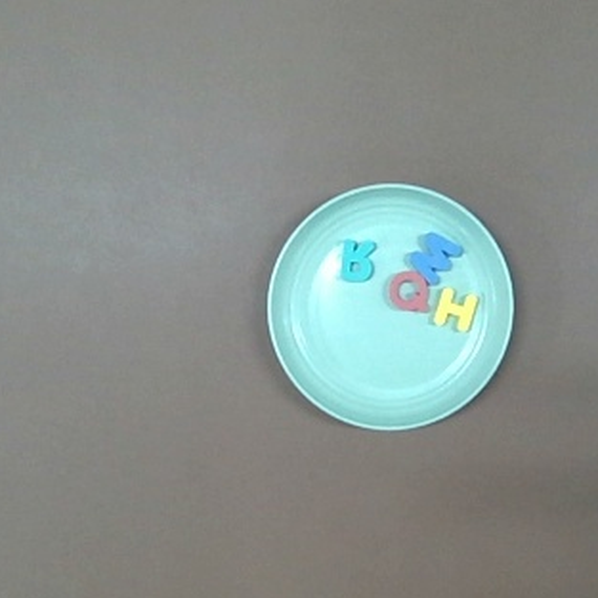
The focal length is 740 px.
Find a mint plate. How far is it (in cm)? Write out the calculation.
Position in the image: (304, 348)
Endpoints: (268, 307), (514, 307)
Span in the image = 514 - 268 = 246 px
Actual span ≈ 20.2 cm
Depth = focal length * actual span / span in the image = 740 * 20.2 / 246 = 60.8 cm
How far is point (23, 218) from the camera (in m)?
0.625
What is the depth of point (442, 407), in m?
0.622
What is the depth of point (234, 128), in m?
0.609
